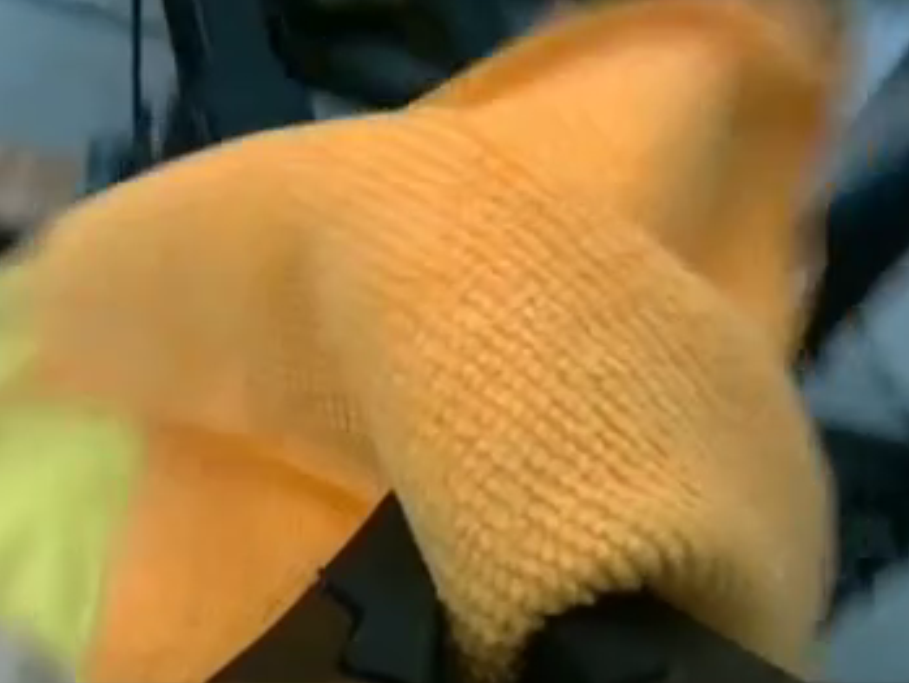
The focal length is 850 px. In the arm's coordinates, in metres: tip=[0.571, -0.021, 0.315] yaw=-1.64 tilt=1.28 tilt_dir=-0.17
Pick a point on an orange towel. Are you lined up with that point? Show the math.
Orange towel: at (511, 553)
Going straight down, the gripper lands at: (452, 515)
Error right in the picture ≈ -0.005 m (measured in the arm's xy plane; from this camera angle, the point appears right of the landing spot)
Error up in the picture ≈ -0.025 m
Picture right, in the arm's axes = (cos(yaw), sin(yaw)) = (cos(-1.64), sin(-1.64)) = (-0.069, -0.998)
Picture up, in the arm's axes = (-sin(yaw), cos(yaw)) = (0.998, -0.069)
Move = error right × picture right + error up × picture up = -0.005 × (-0.069, -0.998) + (-0.025) × (0.998, -0.069) = (-0.025, 0.007) m
Goal = tip + move = (0.571, -0.021) + (-0.025, 0.007) = (0.546, -0.014) m
Distance to move = √((-0.025)² + 0.007²) = 0.026 m
Lined up (within 0.02 m)? 0.026 ≥ 0.02, so no
